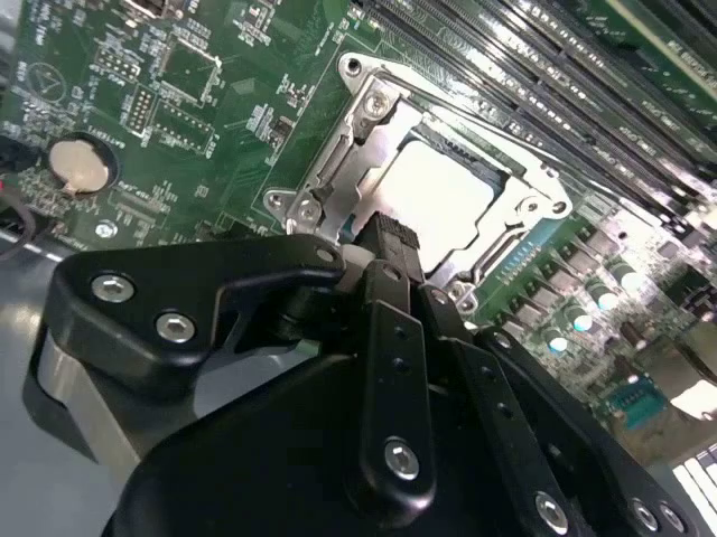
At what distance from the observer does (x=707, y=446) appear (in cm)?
19.6

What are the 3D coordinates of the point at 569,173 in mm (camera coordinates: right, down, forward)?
(80, -35, 167)

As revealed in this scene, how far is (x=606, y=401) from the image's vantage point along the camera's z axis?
23.3 centimetres

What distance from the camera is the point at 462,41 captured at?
0.141 metres

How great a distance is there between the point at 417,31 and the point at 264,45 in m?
0.049

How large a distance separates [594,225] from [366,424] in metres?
0.150

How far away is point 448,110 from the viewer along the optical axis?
0.152 m

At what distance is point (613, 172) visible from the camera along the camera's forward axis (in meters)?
0.163

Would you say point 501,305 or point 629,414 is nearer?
point 501,305

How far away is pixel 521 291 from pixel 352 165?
0.314ft

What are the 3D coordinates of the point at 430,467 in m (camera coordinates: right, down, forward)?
(0.011, 0.030, 0.066)

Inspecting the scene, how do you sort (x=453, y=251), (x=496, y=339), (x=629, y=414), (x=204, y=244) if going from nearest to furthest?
(x=204, y=244) < (x=496, y=339) < (x=453, y=251) < (x=629, y=414)

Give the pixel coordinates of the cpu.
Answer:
(448,186)

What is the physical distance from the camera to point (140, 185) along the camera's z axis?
0.554 feet

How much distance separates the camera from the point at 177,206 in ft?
0.570

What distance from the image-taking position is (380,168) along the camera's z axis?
158 millimetres

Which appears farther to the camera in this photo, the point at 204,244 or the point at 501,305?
the point at 501,305

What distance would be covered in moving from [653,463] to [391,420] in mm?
209
